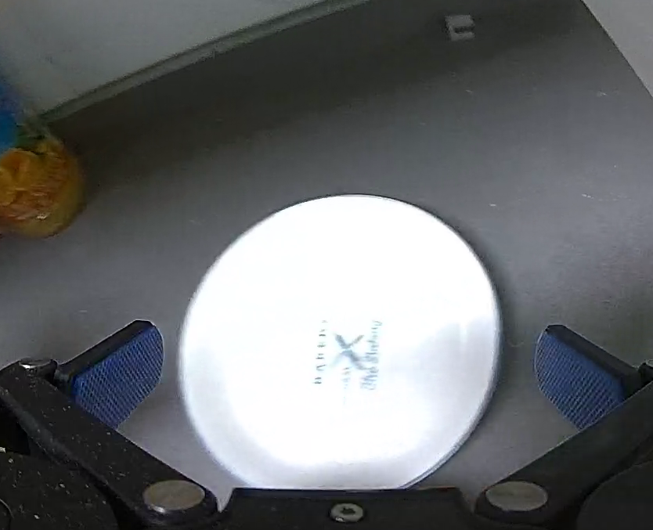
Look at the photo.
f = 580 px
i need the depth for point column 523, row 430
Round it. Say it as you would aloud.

eleven inches

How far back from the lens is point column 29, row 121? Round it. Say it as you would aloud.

fifteen inches

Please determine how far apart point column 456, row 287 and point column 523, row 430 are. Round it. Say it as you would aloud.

three inches

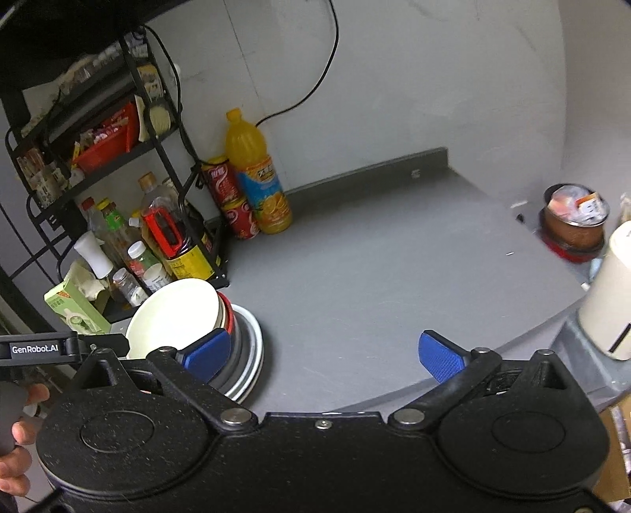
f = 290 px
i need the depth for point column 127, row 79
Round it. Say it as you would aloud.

seventeen inches

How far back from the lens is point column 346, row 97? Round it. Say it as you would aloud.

twenty-three inches

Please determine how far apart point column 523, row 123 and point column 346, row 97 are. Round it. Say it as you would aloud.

twenty-two inches

